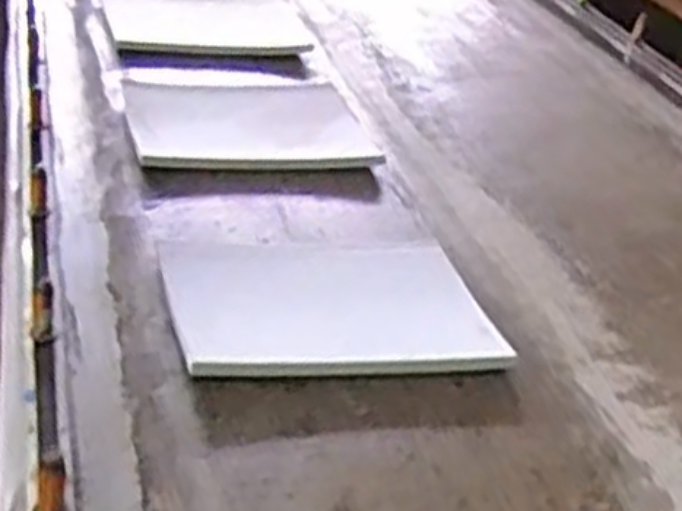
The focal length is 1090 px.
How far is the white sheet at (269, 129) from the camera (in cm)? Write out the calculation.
Edges: (127, 124), (366, 128)
Real size ≈ 27.7 cm
Size in the image = √((366 - 127)² + (128 - 124)²) = 239 px
Depth = focal length · real size / size in the image = 1090 · 27.7 / 239 = 126.3 cm
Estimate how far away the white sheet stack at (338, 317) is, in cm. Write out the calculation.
Edges: (168, 308), (483, 310)
Real size ≈ 27.2 cm
Size in the image = √((483 - 168)² + (310 - 308)²) = 315 px
Depth = focal length · real size / size in the image = 1090 · 27.2 / 315 = 94.1 cm
